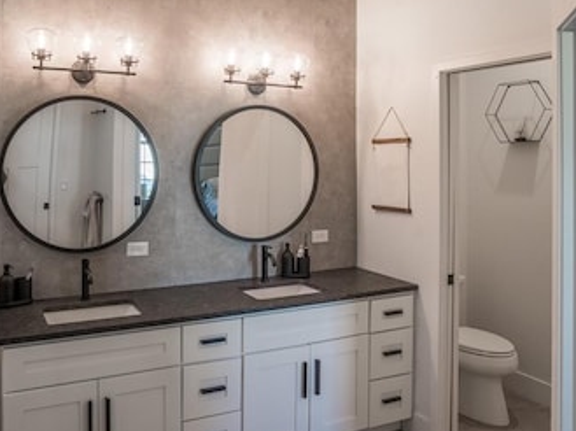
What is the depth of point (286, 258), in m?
3.229
